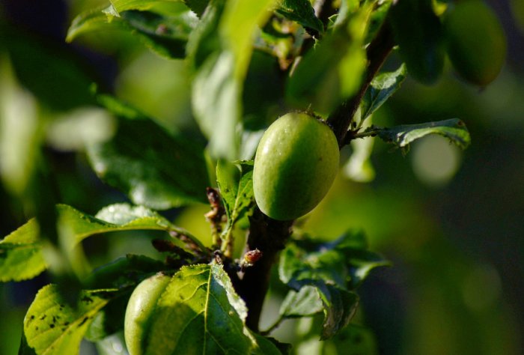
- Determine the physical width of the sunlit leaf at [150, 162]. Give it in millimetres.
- Approximately 27 mm.
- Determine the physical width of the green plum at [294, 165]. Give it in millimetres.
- Approximately 22 mm.
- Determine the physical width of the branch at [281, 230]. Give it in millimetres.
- Approximately 11 mm.
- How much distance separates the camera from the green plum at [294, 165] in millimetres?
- Approximately 253 mm.
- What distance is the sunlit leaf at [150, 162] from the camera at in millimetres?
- Approximately 329 mm.
